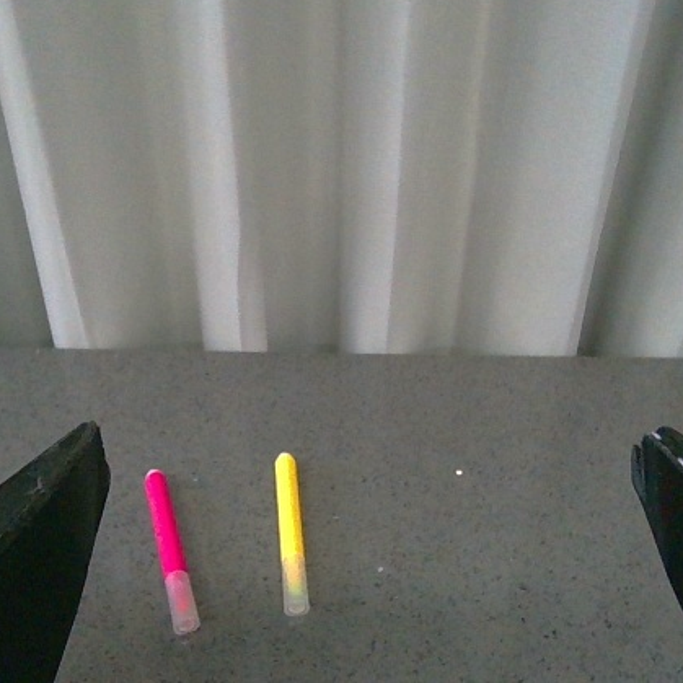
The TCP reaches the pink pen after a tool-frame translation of ten centimetres to the left, twenty-eight centimetres down and twenty-two centimetres forward.
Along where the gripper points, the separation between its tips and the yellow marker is twenty-three centimetres.
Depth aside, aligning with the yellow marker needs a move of two centimetres to the left and twenty-eight centimetres down.
